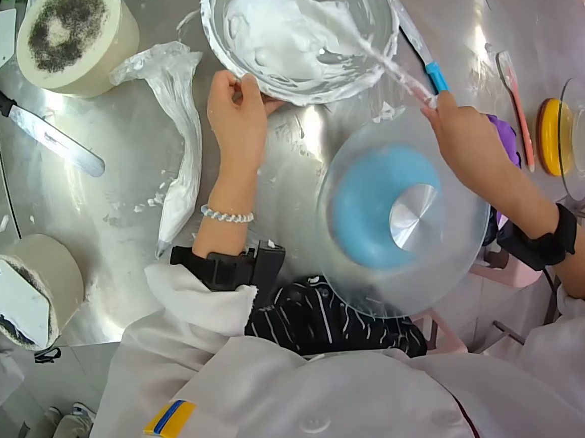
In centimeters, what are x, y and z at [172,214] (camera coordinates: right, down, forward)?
(-15.2, -0.4, 37.3)

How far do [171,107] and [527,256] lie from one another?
448 mm

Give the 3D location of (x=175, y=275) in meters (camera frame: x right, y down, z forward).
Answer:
(-0.106, 0.053, 0.266)

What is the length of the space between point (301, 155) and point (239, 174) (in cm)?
16.1

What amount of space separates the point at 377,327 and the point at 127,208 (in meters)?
0.378

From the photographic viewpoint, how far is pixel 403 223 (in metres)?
0.392

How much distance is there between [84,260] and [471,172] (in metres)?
0.502

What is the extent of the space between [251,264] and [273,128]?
19.7 cm

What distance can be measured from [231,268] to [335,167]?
0.214 metres

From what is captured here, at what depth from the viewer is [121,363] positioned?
0.238 m

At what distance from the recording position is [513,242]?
0.270m

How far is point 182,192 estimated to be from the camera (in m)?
0.372

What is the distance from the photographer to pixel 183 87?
1.088ft

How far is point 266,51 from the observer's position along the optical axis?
0.363 m

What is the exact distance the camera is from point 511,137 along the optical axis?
437 millimetres

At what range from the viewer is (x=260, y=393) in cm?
19.7

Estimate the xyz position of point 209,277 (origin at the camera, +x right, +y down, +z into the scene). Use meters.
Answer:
(-0.077, 0.055, 0.280)

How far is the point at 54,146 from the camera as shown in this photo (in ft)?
1.093

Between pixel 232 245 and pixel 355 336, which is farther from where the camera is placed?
pixel 355 336

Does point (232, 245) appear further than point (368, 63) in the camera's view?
No
